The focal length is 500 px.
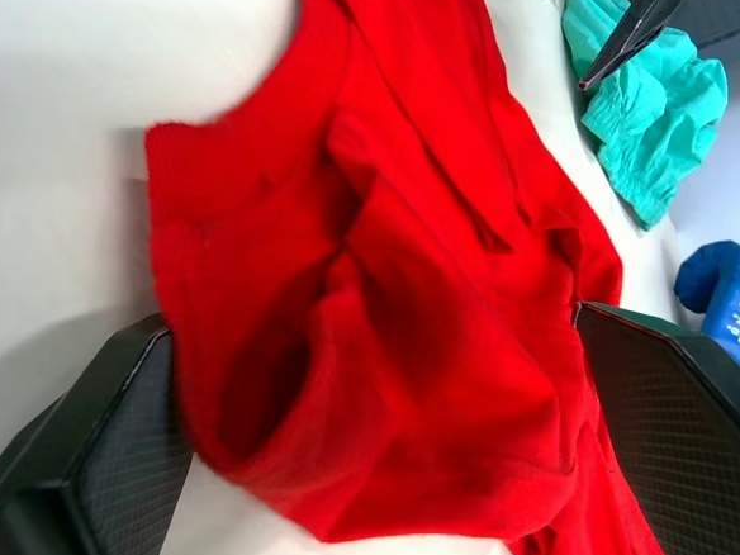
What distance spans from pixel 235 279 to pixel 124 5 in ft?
0.205

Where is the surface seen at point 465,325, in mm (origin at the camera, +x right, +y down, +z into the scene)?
(23, 11, 121)

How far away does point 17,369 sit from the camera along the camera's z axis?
0.075m

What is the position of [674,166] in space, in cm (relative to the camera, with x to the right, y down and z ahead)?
(28.0, -10.2, 44.5)

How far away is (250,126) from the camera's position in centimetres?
11.2

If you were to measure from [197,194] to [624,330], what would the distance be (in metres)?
0.080

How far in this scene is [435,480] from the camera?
118 mm

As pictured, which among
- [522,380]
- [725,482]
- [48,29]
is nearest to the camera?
[725,482]

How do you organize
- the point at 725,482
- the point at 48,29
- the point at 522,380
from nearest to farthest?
the point at 725,482, the point at 48,29, the point at 522,380

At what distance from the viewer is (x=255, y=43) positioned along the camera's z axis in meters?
0.130

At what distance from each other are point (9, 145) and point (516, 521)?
0.138m

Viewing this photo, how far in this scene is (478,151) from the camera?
0.198 metres

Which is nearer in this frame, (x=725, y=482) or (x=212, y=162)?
(x=725, y=482)

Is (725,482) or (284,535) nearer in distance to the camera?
(725,482)

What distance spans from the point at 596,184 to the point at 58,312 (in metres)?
0.386

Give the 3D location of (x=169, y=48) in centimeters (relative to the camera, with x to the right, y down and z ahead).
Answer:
(-4.4, -5.0, 10.7)

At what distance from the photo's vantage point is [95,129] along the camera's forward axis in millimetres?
90

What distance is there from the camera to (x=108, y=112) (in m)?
0.092

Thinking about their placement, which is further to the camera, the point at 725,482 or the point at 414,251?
the point at 414,251

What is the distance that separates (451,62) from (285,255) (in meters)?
0.145

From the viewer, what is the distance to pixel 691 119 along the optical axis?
427 mm

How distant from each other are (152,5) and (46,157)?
0.046 meters

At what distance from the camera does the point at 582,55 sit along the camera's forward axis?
1.295 ft
